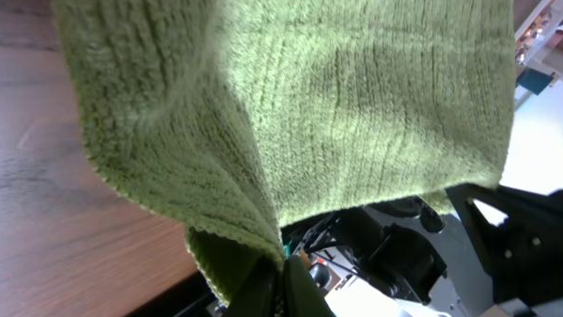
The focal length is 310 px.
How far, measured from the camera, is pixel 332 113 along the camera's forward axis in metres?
0.182

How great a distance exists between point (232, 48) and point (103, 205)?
90 millimetres

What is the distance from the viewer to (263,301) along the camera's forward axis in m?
0.065

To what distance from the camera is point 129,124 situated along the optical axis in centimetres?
8.4

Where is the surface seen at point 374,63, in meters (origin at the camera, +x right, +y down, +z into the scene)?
(0.056, -0.057, 0.184)

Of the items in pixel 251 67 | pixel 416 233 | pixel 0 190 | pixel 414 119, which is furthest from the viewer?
pixel 416 233

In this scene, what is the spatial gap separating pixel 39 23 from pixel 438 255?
1.483 feet

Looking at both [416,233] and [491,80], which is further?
[416,233]

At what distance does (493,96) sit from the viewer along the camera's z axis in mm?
225

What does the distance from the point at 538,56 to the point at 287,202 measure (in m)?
1.710

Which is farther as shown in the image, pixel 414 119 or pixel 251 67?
pixel 414 119

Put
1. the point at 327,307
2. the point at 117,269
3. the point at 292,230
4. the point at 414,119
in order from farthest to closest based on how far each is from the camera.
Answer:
the point at 292,230, the point at 414,119, the point at 117,269, the point at 327,307

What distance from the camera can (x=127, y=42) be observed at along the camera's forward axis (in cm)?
7.3

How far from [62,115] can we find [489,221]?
0.286 meters

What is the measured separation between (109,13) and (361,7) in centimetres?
13.2

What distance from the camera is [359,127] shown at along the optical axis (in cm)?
19.4

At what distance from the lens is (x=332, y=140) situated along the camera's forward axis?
18.9cm

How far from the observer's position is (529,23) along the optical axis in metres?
0.915

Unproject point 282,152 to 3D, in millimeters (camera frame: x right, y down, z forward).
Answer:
(0, -3, 173)

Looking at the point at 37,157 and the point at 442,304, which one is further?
the point at 442,304

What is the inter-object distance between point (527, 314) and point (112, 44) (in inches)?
11.35

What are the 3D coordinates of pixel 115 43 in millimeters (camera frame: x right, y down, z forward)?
(-40, -27, 72)

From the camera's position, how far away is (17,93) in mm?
83
